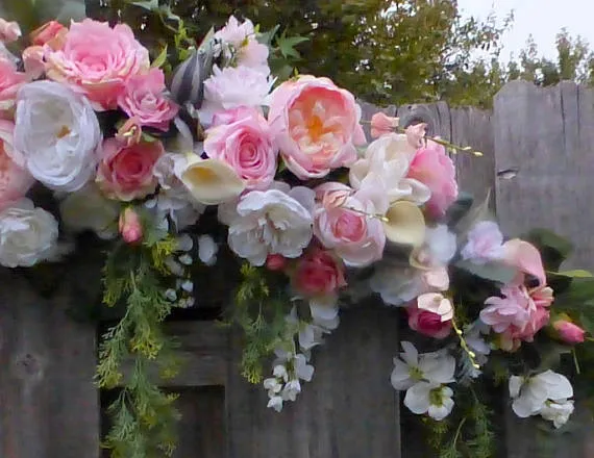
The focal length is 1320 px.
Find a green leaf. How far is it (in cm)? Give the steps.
Position in the image: (489, 271)
Endpoints: (455, 264), (515, 276)
Size in the image = √((515 − 455)² + (276 − 264)²) = 61 px
True size ≈ 6.8 cm
Distance from the camera = focal length × true size / size in the image = 1320 × 6.8 / 61 = 147.1 cm
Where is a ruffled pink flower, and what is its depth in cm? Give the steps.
Position in the image: (98, 60)
Endpoints: (46, 61), (148, 59)
Size in the image = √((148 − 46)² + (61 − 59)²) = 102 px
True size ≈ 11.0 cm
Distance from the camera = focal length × true size / size in the image = 1320 × 11.0 / 102 = 142.4 cm
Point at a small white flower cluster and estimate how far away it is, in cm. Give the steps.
Position in the image: (425, 381)
Endpoints: (403, 341), (444, 417)
Size in the image = √((444 − 403)² + (417 − 341)²) = 86 px
True size ≈ 9.9 cm
Distance from the camera = focal length × true size / size in the image = 1320 × 9.9 / 86 = 152.0 cm
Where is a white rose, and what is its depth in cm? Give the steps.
Position in the image: (56, 135)
Endpoints: (38, 81), (74, 189)
Size in the image = √((74 − 38)² + (189 − 81)²) = 114 px
True size ≈ 12.2 cm
Distance from the camera = focal length × true size / size in the image = 1320 × 12.2 / 114 = 141.3 cm
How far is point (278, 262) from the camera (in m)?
1.448
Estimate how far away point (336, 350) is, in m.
1.545
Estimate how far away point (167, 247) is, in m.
1.424
